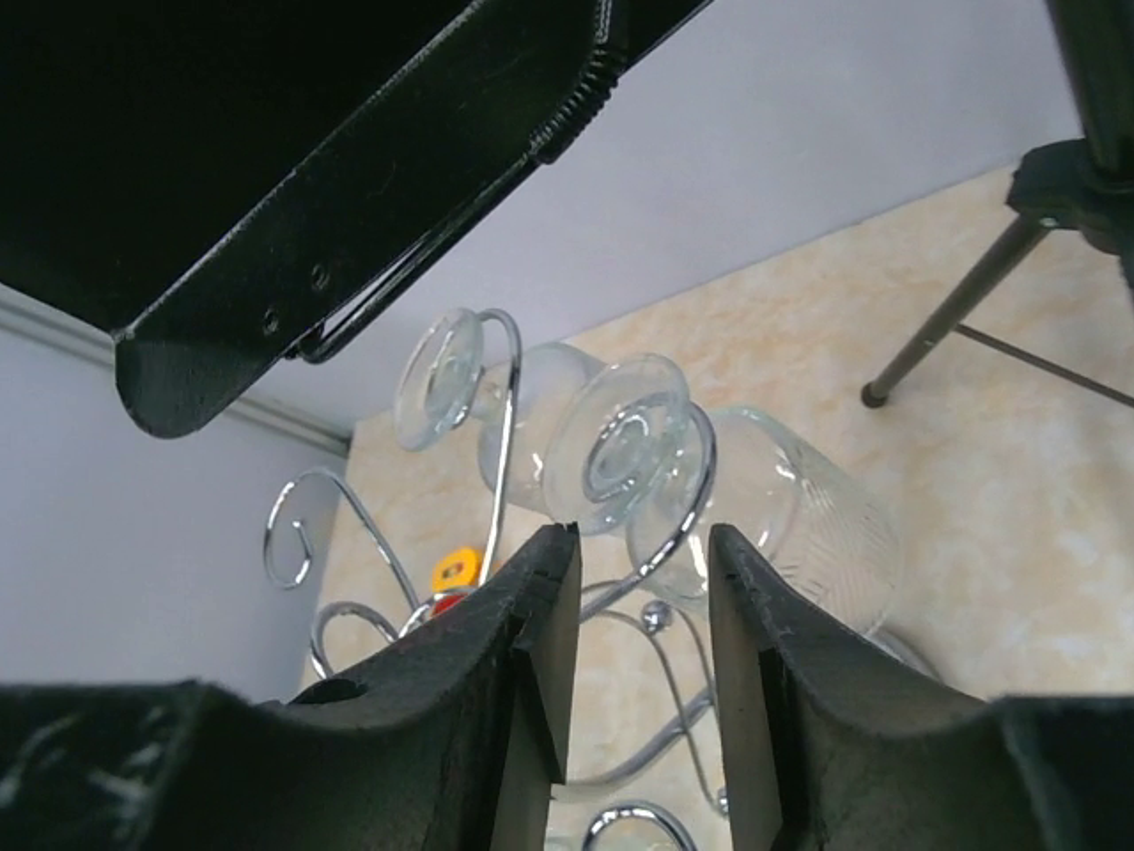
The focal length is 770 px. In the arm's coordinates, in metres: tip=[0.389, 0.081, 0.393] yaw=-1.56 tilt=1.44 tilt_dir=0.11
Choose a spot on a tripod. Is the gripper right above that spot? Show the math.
Tripod: pixel (1120, 185)
Going straight down, the gripper lands at: (1058, 754)
Offset right in the image ≈ 0.104 m
Offset up in the image ≈ 0.118 m
Image right, in the arm's axes = (cos(yaw), sin(yaw)) = (cos(-1.56), sin(-1.56)) = (0.011, -1.000)
Image up, in the arm's axes = (-sin(yaw), cos(yaw)) = (1.000, 0.011)
Move = offset right × image right + offset up × image up = 0.104 × (0.011, -1.000) + 0.118 × (1.000, 0.011) = (0.119, -0.103) m
Goal = tip + move = (0.389, 0.081) + (0.119, -0.103) = (0.508, -0.022) m
Distance to move = √(0.119² + (-0.103)²) = 0.157 m
Lined up (within 0.02 m)? 0.157 ≥ 0.02, so no
